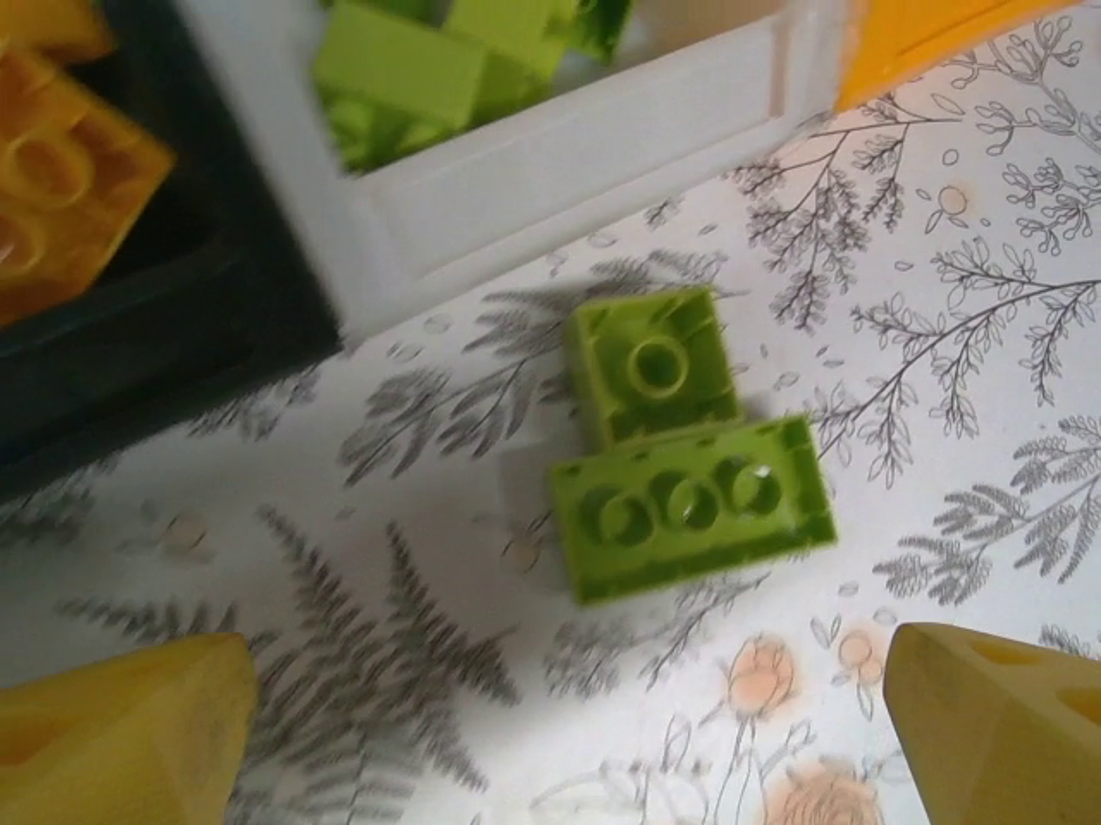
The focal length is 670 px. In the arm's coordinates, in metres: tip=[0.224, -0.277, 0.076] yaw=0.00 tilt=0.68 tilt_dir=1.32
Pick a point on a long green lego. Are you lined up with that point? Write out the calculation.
Long green lego: at (692, 507)
Spot straight below the gripper: (515, 617)
Gap right in the image ≈ 0.040 m
Gap up in the image ≈ 0.024 m
Image right, in the arm's axes = (cos(yaw), sin(yaw)) = (cos(0.00), sin(0.00)) = (1.000, 0.000)
Image up, in the arm's axes = (-sin(yaw), cos(yaw)) = (0.000, 1.000)
Move = gap right * image right + gap up * image up = 0.040 * (1.000, 0.000) + 0.024 * (0.000, 1.000) = (0.040, 0.024) m
New position = tip + move = (0.224, -0.277) + (0.040, 0.024) = (0.264, -0.253) m
Distance to move = sqrt(0.040^2 + 0.024^2) = 0.047 m
Lined up (within 0.02 m)? 0.047 >= 0.02, so no
